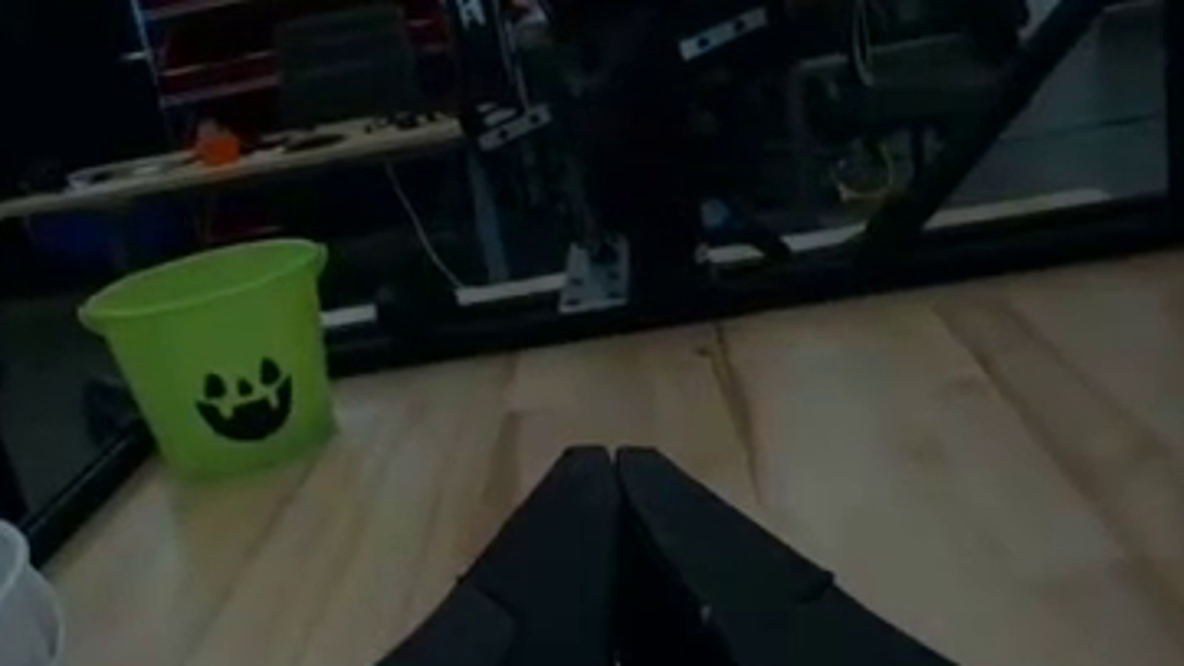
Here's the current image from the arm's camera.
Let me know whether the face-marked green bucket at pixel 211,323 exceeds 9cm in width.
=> yes
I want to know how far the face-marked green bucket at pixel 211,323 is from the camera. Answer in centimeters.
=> I'd estimate 62.3cm.
